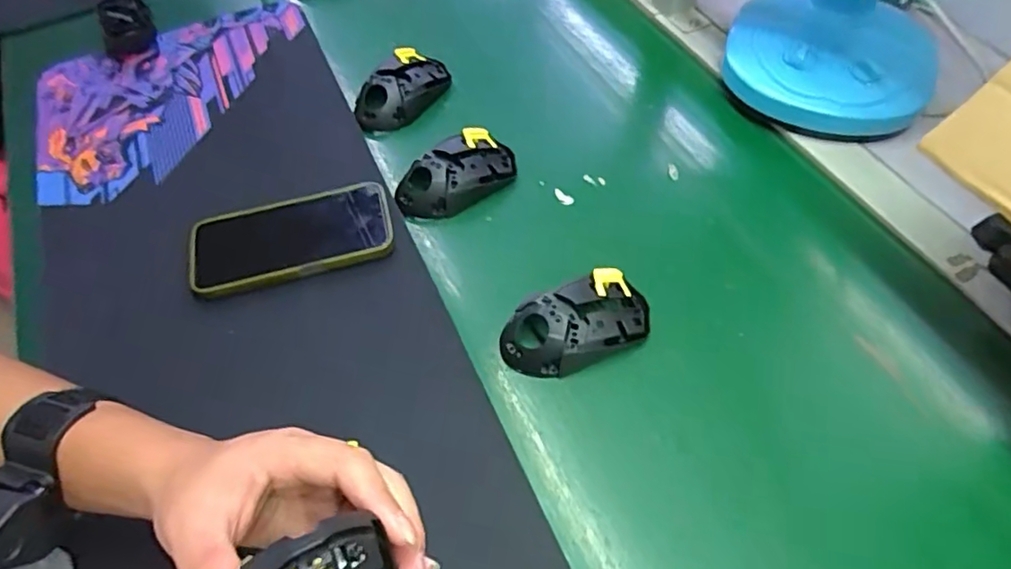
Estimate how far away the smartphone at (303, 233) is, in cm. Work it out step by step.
Opposite edges: (187, 267), (391, 219)
Actual size parallel to the image plane ~ 17.5 cm
Size in pixels = sqrt((391 - 187)**2 + (267 - 219)**2) = 210 px
Focal length ~ 610 px
Distance = focal length * actual size / size in pixels = 610 * 17.5 / 210 = 50.8 cm
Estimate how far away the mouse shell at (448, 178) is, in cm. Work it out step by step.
Opposite edges: (400, 211), (510, 148)
Actual size parallel to the image plane ~ 11.5 cm
Size in pixels = sqrt((510 - 400)**2 + (211 - 148)**2) = 127 px
Distance = focal length * actual size / size in pixels = 610 * 11.5 / 127 = 55.2 cm
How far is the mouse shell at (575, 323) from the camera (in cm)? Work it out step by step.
Opposite edges: (502, 359), (644, 296)
Actual size parallel to the image plane ~ 11.8 cm
Size in pixels = sqrt((644 - 502)**2 + (359 - 296)**2) = 155 px
Distance = focal length * actual size / size in pixels = 610 * 11.8 / 155 = 46.4 cm
